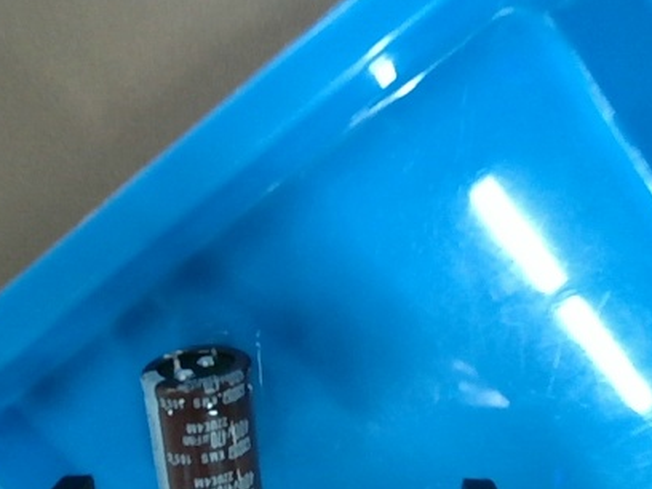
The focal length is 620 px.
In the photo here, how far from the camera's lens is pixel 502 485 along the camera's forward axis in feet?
0.639

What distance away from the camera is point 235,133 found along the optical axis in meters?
0.141

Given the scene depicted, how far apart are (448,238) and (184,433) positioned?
90 millimetres

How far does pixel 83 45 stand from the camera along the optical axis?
168 millimetres

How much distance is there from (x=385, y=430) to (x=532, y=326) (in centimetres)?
5.5

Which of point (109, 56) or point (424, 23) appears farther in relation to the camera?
point (109, 56)

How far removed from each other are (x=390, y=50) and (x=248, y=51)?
0.045 m

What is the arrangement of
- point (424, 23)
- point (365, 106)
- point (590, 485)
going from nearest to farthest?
1. point (424, 23)
2. point (365, 106)
3. point (590, 485)

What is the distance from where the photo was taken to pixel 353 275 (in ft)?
0.586

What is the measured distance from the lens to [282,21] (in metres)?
0.167

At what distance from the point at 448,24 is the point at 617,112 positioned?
0.055 meters

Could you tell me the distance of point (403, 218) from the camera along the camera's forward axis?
0.575ft

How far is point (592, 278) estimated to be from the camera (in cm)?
18.1

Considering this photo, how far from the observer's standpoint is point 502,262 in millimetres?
179

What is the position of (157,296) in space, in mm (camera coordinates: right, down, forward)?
(-49, 15, 179)

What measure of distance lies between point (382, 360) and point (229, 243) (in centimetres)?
5.7

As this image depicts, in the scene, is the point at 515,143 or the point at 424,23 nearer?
the point at 424,23

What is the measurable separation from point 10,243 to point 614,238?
0.174 metres

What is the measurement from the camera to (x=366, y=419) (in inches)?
7.44

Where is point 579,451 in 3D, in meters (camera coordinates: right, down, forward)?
(0.080, 0.065, 0.193)

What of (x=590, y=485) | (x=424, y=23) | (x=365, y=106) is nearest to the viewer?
(x=424, y=23)

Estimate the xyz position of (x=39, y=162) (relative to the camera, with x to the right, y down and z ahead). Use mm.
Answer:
(-81, -23, 174)

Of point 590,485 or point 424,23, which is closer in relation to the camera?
point 424,23
